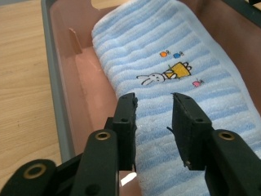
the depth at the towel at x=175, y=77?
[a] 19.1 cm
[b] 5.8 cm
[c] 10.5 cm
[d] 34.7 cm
a
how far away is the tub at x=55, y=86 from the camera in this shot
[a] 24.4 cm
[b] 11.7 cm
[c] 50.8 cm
b
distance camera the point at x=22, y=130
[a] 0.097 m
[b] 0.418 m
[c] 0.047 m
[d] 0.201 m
d
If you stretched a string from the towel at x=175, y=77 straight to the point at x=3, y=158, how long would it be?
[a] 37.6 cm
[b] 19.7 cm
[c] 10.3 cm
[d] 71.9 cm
b
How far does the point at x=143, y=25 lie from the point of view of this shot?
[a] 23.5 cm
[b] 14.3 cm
a
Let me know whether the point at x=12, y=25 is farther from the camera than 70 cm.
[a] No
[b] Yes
a
